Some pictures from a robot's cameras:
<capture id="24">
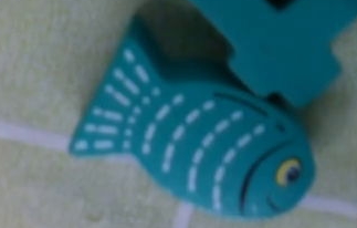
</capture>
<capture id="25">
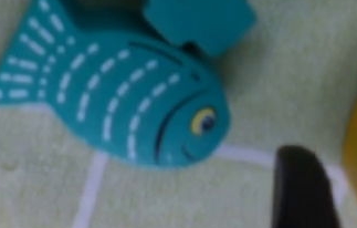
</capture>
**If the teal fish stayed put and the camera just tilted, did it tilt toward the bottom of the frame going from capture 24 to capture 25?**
yes

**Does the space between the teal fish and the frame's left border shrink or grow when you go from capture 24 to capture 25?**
shrink

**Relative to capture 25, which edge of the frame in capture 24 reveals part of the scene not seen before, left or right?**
left

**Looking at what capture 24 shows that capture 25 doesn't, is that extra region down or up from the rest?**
up

